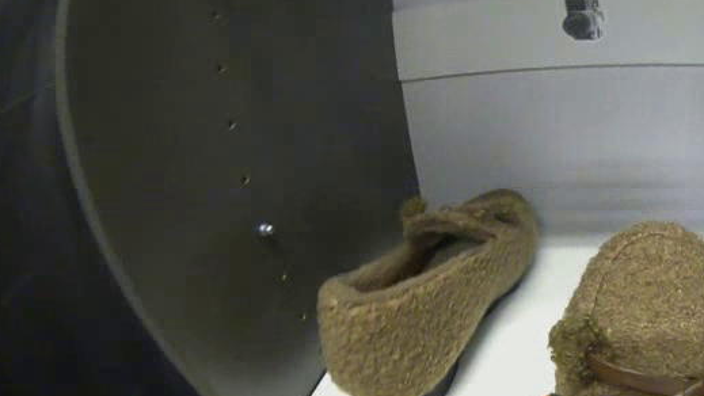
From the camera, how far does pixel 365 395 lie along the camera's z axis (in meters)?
0.193

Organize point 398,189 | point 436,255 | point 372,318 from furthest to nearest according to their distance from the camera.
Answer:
point 398,189
point 436,255
point 372,318

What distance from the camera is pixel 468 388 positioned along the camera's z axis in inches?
8.34

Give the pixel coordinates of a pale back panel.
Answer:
(590, 118)

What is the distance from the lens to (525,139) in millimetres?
345

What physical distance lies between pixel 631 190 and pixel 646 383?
28.7 cm

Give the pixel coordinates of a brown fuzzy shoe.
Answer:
(666,322)

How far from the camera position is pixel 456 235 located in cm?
26.3

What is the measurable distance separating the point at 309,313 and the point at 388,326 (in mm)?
88

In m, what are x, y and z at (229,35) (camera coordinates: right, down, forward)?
(-0.072, -0.090, 0.211)

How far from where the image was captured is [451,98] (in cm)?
36.4

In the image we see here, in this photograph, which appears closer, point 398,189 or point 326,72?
point 326,72

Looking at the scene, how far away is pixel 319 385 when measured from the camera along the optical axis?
0.817 ft

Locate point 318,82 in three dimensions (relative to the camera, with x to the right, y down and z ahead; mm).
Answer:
(-27, -83, 281)

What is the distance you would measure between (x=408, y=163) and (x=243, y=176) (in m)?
0.199

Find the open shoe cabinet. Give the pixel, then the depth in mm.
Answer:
(231,118), 219 mm

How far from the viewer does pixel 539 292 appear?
0.911 feet

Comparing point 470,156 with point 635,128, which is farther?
point 470,156

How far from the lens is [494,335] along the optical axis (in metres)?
0.249

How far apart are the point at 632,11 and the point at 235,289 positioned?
13.50 inches
